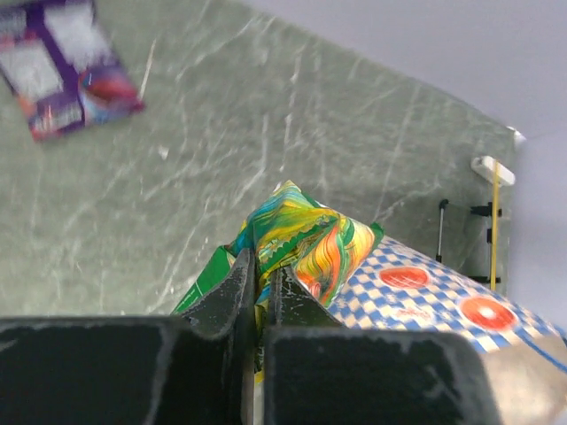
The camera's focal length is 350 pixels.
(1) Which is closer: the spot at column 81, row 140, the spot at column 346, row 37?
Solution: Of the spot at column 81, row 140 and the spot at column 346, row 37, the camera is closer to the spot at column 81, row 140.
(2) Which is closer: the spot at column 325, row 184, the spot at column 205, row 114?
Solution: Of the spot at column 325, row 184 and the spot at column 205, row 114, the camera is closer to the spot at column 205, row 114.
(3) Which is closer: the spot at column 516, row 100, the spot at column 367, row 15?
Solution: Of the spot at column 516, row 100 and the spot at column 367, row 15, the camera is closer to the spot at column 367, row 15.
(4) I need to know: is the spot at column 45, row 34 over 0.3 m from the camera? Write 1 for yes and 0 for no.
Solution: 1
